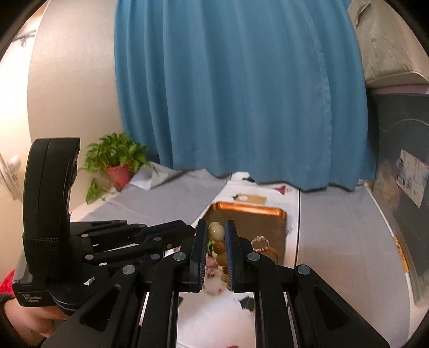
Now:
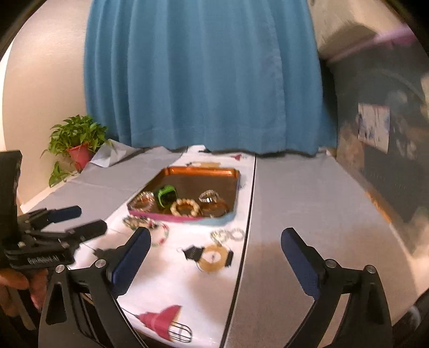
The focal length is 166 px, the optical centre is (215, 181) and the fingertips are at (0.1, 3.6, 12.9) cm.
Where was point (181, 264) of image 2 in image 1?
[237, 312]
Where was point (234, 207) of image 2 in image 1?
[283, 258]
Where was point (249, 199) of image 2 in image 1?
[295, 247]
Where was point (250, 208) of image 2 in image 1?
[296, 258]
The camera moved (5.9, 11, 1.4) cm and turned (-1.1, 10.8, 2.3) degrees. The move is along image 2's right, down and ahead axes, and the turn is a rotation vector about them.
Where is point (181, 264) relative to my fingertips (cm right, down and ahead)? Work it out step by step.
Match in image 1: (237, 312)
Lens distortion: too large to triangulate
Depth ≈ 22.6 cm
Right of the camera ≈ -5.2 cm
Down from the camera ≈ 12.7 cm
Offset = (right, down, depth) - fingertips = (-5.2, 12.7, 22.6) - (0.1, 3.6, 12.9) = (-5.3, 9.1, 9.7) cm
Would closing now pinch that exact spot? no
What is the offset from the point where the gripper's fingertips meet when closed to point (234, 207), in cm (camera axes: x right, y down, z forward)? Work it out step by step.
Match in image 1: (283, 258)
Lens distortion: too large to triangulate
Depth ≈ 32.3 cm
Right of the camera = (x - centre x) * depth / focal length = (234 - 215) * 32.3 / 166 = 3.7 cm
Down from the camera = (y - centre y) * depth / focal length = (207 - 181) * 32.3 / 166 = 5.1 cm
Offset = (right, down, depth) - fingertips = (3.7, 5.1, 32.3) - (0.1, 3.6, 12.9) = (3.6, 1.5, 19.4) cm
Would closing now pinch that exact spot? no
